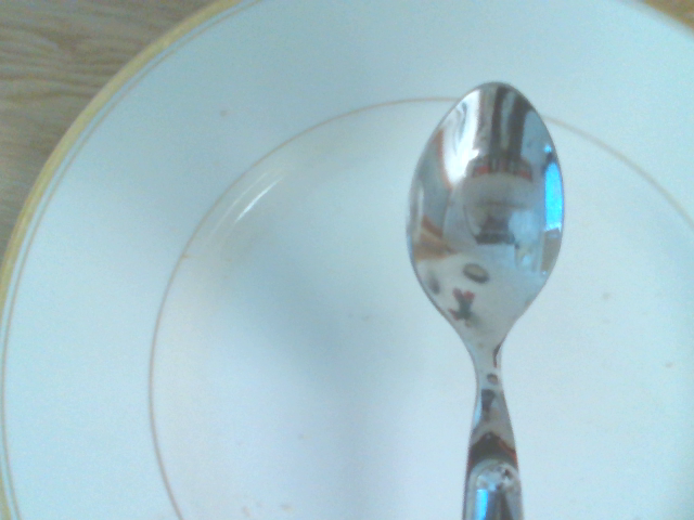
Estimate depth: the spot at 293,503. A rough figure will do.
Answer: I'd say 0.19 m.
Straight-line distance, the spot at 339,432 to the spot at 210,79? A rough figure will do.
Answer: Roughly 0.11 m.
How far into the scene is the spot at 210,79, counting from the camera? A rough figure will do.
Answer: That's 0.19 m.
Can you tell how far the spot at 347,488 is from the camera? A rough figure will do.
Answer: I'd estimate 0.19 m.
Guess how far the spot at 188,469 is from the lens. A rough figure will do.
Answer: Around 0.19 m.
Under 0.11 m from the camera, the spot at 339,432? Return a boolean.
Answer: False
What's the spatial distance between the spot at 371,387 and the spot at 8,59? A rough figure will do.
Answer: Roughly 0.15 m in a straight line.
